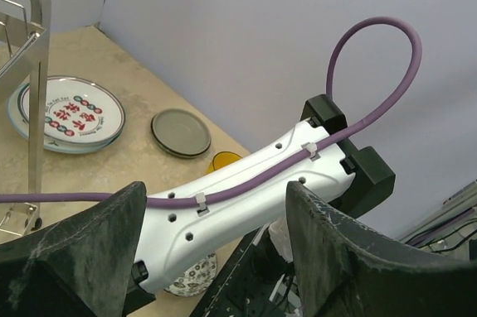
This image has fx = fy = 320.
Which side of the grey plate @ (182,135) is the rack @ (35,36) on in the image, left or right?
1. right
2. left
2

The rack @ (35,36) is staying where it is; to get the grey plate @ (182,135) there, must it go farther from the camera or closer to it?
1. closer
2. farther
1

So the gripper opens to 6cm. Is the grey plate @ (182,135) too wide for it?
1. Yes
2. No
1

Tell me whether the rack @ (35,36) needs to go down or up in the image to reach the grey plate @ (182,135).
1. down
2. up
1

